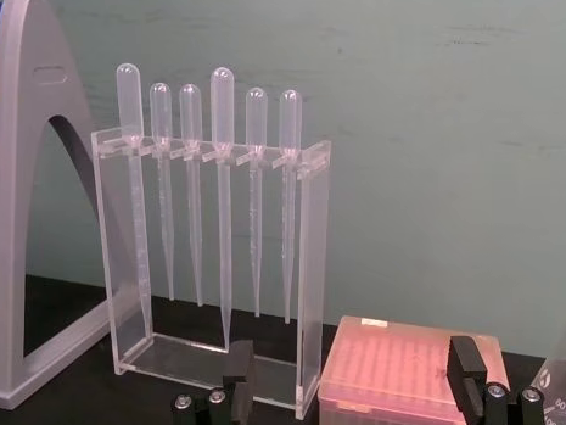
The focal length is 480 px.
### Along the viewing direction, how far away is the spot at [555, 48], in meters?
Roughly 0.587 m from the viewpoint.

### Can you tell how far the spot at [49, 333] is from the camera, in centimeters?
45.2 cm from the camera.

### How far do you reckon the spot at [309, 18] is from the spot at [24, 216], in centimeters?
It's about 47.4 cm.

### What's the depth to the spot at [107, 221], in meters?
0.347 m.

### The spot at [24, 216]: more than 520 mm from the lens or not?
No.

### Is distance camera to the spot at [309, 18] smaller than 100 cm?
Yes.

